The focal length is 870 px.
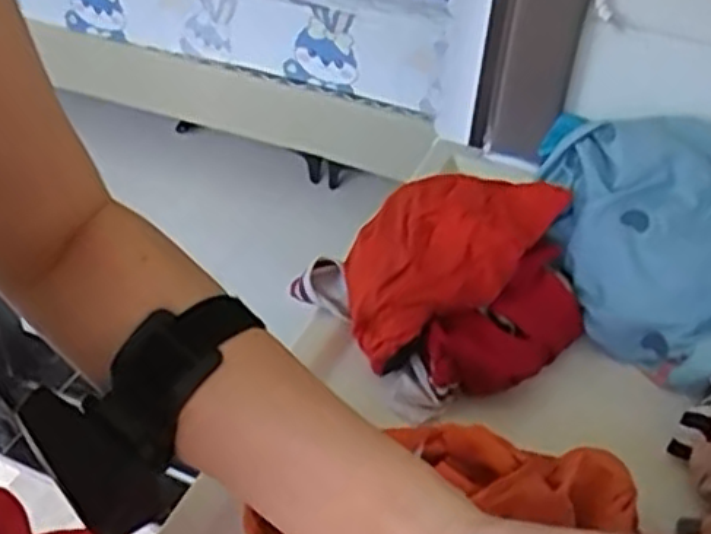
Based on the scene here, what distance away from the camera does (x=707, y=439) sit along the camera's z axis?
1.716 feet

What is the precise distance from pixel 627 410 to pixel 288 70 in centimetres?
192.6

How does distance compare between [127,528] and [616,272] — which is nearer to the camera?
[127,528]

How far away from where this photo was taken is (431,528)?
1.010ft

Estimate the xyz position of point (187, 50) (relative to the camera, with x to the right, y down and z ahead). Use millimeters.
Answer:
(-483, -624, 2509)

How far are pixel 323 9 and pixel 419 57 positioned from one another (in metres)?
0.298

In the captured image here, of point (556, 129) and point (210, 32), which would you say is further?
point (210, 32)

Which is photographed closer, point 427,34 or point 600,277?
point 600,277

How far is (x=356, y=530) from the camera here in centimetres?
32.4

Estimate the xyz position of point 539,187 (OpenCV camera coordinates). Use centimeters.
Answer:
(12.9, -5.6, 61.7)

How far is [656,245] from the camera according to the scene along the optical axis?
60.5 centimetres

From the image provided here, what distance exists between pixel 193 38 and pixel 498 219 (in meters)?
2.067

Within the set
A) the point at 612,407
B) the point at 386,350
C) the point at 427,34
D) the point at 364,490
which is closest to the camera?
the point at 364,490

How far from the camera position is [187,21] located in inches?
97.02

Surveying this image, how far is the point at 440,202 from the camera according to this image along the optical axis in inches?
23.55

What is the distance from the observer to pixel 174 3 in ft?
8.031

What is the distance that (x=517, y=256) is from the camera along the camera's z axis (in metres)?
0.581

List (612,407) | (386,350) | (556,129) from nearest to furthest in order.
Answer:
(386,350) → (612,407) → (556,129)

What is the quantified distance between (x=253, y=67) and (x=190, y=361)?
2.204 m

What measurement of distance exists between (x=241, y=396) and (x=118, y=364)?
5.5cm

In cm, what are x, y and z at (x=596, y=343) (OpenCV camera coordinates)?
(16.8, 5.4, 61.3)

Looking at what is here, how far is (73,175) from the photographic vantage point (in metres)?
0.358

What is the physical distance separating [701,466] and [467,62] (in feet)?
2.646
